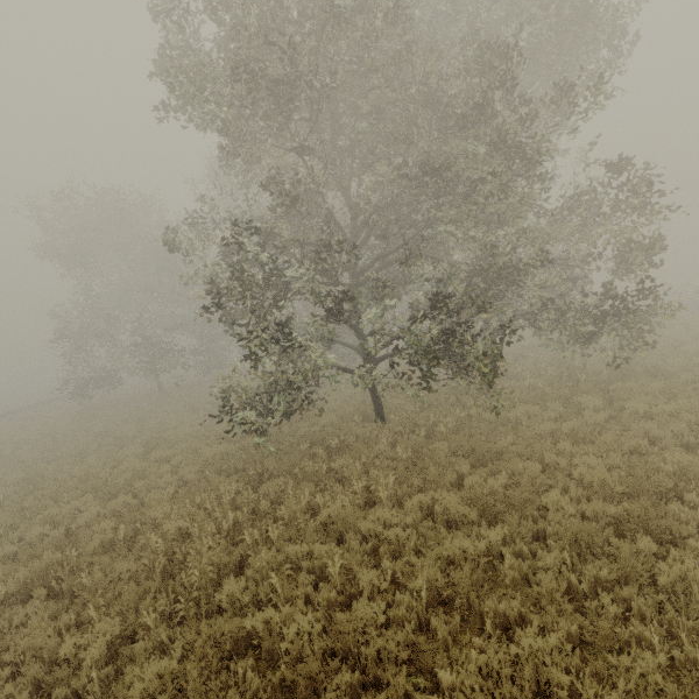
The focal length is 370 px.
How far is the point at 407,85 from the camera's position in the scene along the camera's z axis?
1012 centimetres

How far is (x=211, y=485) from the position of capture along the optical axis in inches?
403

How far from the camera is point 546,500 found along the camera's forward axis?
6.49 m

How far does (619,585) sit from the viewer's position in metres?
4.96

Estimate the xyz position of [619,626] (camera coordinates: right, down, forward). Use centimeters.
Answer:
(314, 323, 423)

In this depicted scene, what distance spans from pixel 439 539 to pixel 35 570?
769 centimetres

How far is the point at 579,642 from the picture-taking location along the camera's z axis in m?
4.39

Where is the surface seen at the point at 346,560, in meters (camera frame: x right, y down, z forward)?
(-0.04, 3.41, 5.92)

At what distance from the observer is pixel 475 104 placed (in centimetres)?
906

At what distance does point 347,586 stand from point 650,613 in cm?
394

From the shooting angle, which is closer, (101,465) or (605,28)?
(605,28)

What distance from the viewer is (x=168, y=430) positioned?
726 inches

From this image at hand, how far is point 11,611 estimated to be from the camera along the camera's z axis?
650 cm

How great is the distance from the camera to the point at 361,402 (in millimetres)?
17507

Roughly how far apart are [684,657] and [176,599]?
6.66 m

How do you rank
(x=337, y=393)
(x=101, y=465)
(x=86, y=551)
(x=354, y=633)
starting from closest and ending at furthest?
1. (x=354, y=633)
2. (x=86, y=551)
3. (x=101, y=465)
4. (x=337, y=393)

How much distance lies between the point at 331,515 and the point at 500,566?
3.21 m

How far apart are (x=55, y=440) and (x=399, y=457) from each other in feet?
68.9

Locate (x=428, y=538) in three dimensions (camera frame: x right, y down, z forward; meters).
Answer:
(1.46, 3.51, 6.79)

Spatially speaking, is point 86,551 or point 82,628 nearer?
point 82,628

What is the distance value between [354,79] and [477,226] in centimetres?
561

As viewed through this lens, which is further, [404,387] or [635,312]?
[635,312]

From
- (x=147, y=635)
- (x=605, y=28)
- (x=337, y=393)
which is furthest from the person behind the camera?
(x=337, y=393)
